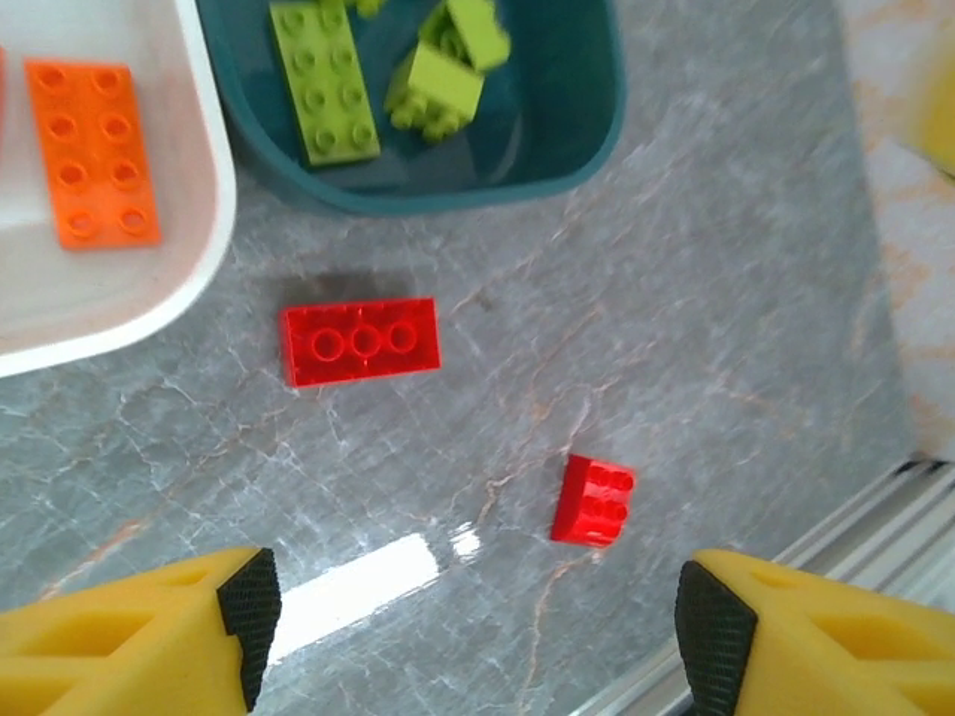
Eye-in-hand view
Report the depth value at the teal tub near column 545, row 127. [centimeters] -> about 28.7 cm
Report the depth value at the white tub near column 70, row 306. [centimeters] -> about 20.8 cm
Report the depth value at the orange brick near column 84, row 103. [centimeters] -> about 20.3 cm
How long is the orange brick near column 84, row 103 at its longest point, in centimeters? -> about 6.3 cm
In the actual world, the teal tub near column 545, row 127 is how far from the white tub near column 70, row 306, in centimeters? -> about 21.8 cm
